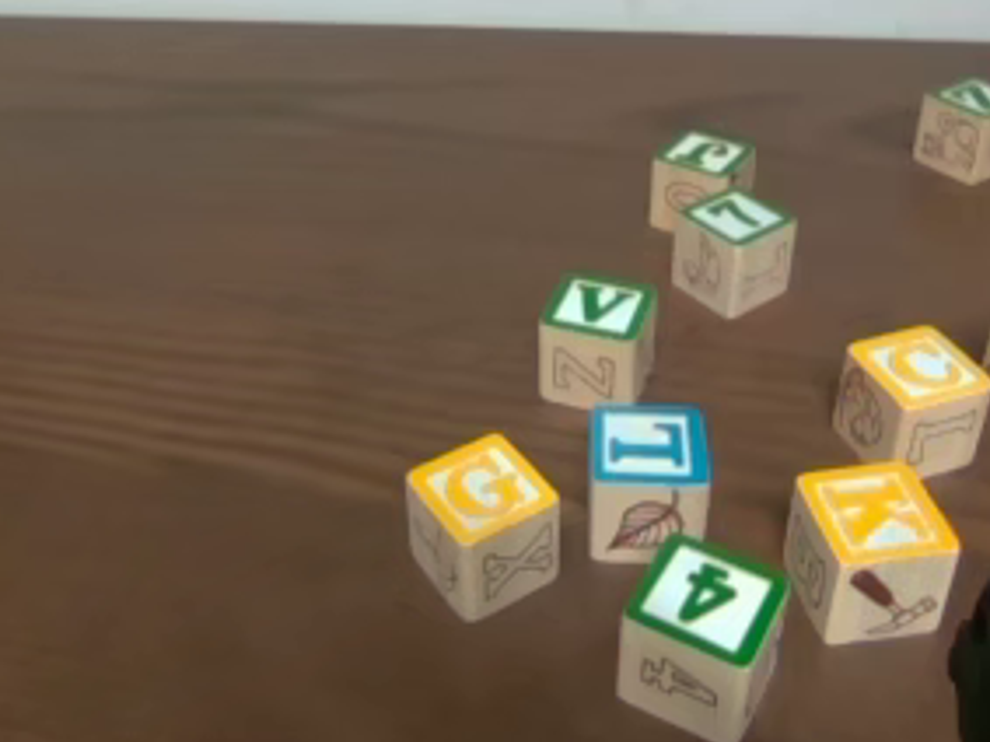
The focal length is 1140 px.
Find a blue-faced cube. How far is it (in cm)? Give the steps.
Position in the image: (652, 439)
Opposite edges: (589, 484), (708, 484)
Size in pixels = 708 - 589 = 119 px
Actual size ≈ 3.0 cm
Depth = focal length * actual size / size in pixels = 1140 * 3.0 / 119 = 28.7 cm
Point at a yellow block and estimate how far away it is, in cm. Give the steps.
Position in the image: (481, 484)
Opposite edges: (434, 510), (532, 465)
Size in pixels = sqrt((532 - 434)^2 + (510 - 465)^2) = 108 px
Actual size ≈ 2.9 cm
Depth = focal length * actual size / size in pixels = 1140 * 2.9 / 108 = 30.6 cm
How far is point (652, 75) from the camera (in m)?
0.561
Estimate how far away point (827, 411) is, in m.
0.351
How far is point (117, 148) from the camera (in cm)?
53.5
